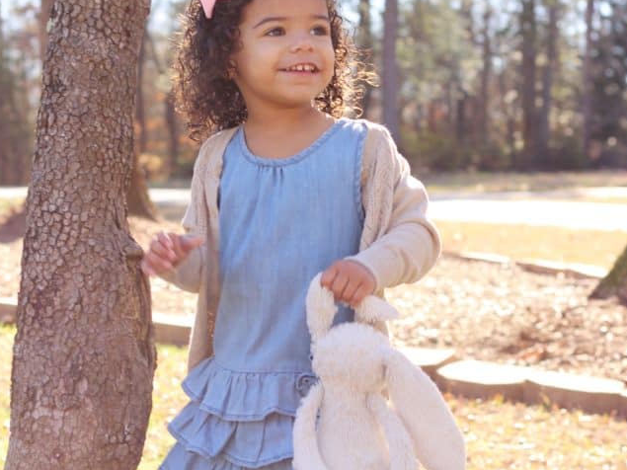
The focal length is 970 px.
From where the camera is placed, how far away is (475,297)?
663 centimetres

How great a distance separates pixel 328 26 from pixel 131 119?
26.1 inches

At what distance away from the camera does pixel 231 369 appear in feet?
7.87

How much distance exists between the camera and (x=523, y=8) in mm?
31187

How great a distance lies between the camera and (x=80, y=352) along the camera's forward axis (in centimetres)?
256

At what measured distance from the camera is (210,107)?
260 cm

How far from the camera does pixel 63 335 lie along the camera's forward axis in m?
2.55

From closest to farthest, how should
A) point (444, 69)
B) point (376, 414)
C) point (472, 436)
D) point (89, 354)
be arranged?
point (376, 414) → point (89, 354) → point (472, 436) → point (444, 69)

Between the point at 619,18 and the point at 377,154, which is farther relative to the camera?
the point at 619,18

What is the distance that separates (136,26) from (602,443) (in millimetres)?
2582

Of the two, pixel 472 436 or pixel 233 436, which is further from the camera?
pixel 472 436

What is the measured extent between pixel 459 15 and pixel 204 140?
99.2 feet

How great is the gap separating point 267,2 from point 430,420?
3.47ft

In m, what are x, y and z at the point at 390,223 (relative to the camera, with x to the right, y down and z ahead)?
(0.18, -0.03, 2.32)

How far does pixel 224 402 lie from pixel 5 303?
4.17m

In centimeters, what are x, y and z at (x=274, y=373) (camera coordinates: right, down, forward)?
(-9, 33, 234)

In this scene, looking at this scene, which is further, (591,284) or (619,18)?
(619,18)

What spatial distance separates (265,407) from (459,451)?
0.47m

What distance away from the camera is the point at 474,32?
34.1 metres

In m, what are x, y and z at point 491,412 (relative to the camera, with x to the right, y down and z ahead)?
(0.81, 0.81, 4.46)

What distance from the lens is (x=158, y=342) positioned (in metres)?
5.68

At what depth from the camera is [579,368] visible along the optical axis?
4931 millimetres

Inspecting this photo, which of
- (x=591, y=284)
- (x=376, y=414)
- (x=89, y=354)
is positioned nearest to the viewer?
(x=376, y=414)
